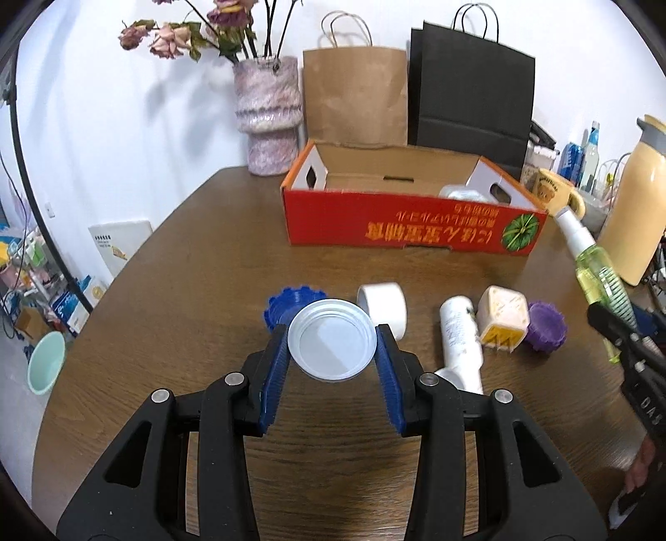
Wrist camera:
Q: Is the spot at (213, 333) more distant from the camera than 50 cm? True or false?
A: False.
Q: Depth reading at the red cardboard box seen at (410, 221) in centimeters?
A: Somewhere near 25.8 cm.
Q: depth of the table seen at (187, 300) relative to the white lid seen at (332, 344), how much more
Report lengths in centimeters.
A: Around 11.5 cm deeper.
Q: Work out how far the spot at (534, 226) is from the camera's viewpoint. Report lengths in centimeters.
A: Its depth is about 24.3 cm.
